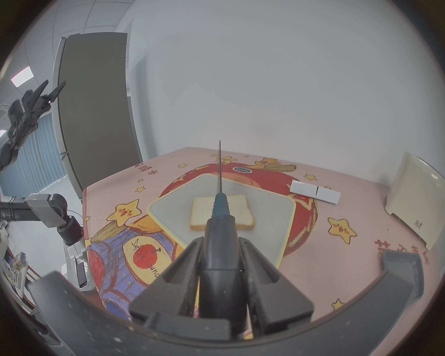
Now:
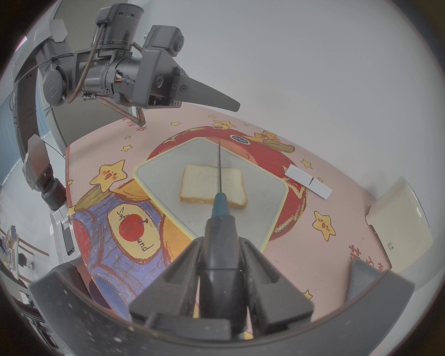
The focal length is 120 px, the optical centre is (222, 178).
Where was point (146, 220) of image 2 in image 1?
[159, 249]
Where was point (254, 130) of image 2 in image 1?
[255, 159]
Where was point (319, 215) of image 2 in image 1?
[333, 220]
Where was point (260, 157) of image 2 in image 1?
[263, 181]
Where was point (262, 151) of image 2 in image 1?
[265, 175]
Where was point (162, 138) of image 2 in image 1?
[171, 178]
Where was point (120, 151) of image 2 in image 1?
[134, 192]
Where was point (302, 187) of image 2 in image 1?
[310, 199]
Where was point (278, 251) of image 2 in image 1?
[295, 265]
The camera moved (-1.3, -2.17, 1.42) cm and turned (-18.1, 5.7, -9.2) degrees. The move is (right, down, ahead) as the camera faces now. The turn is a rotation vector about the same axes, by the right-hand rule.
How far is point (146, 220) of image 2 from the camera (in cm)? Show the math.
Match in image 1: (159, 249)
Lens distortion: too large to triangulate
Depth by eye ~ 14.5 cm
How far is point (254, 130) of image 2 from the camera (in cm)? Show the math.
Match in image 1: (255, 159)
Lens distortion: small
Without the rotation = (255, 159) rotated by (18.1, -5.7, 9.2) degrees = (251, 123)
Parallax in y = 123 - 130 = -7 px, too small to triangulate
Depth by eye ~ 41.5 cm
